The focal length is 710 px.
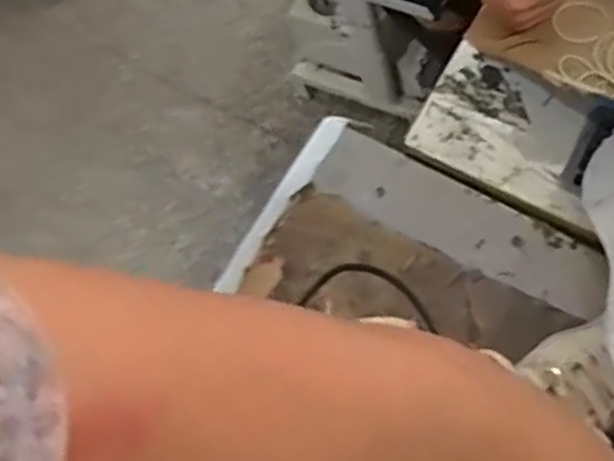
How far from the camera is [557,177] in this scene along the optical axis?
0.580 meters

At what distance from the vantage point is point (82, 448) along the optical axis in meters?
0.175

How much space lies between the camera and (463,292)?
1.887ft

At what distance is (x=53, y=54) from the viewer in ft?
5.879

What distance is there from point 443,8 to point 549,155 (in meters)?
0.478

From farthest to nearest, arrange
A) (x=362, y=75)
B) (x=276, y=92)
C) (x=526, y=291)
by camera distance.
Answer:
(x=276, y=92)
(x=362, y=75)
(x=526, y=291)

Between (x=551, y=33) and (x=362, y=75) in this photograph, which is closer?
(x=551, y=33)

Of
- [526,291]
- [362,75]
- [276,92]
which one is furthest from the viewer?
[276,92]

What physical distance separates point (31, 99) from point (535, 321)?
1560 millimetres

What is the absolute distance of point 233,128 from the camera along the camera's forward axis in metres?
1.567

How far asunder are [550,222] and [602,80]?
0.467 ft

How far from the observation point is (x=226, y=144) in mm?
1575

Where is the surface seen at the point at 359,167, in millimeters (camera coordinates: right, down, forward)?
(49, -57, 644)

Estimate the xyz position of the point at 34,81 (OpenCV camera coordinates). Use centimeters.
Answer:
(-62.7, -35.6, 182.0)

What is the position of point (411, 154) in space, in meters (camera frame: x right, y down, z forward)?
(0.093, -0.067, 0.624)

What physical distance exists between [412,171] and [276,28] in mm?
1029

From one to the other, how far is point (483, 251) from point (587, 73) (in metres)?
0.188

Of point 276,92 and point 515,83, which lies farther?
point 276,92

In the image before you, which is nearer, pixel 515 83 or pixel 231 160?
pixel 515 83

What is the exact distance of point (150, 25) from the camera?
1688 millimetres

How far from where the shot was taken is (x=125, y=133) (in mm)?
1721

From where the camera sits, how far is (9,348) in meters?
0.164

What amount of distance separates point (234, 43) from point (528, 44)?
1064 millimetres
